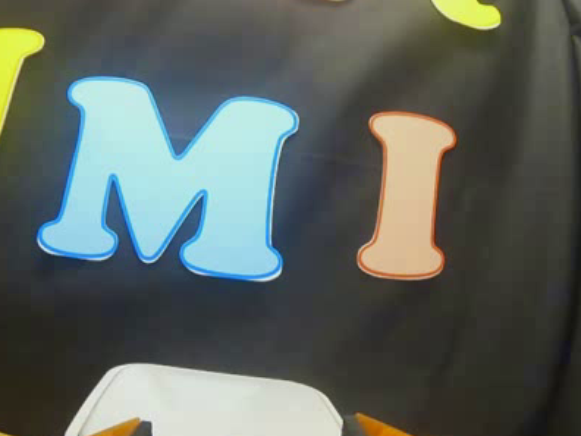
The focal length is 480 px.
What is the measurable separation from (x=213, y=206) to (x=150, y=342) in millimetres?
256

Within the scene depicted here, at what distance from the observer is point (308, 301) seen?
2.372ft

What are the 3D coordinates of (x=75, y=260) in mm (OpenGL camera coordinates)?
(-323, -73, -651)

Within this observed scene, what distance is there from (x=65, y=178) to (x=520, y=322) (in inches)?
33.41

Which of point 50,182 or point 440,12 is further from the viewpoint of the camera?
point 440,12

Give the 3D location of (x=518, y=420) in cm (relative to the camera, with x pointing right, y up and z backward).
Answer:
(47.4, -46.3, -79.2)

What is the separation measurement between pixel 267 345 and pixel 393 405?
0.267m

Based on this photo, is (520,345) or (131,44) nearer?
(131,44)

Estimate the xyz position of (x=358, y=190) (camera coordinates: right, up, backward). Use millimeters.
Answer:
(111, 51, -754)

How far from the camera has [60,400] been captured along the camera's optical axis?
0.631 m

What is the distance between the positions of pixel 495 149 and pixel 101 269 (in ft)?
2.395

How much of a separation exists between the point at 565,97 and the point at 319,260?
66.2cm

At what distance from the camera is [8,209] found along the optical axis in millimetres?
632

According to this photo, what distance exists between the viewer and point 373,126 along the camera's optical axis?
30.16 inches

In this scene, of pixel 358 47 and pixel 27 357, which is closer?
pixel 27 357

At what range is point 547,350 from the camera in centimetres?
79.1

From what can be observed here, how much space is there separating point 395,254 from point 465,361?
0.896 ft

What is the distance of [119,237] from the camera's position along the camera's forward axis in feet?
2.177

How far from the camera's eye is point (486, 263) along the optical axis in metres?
0.800

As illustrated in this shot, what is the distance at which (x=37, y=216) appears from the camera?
64.3 cm

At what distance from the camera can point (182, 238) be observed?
68.4cm
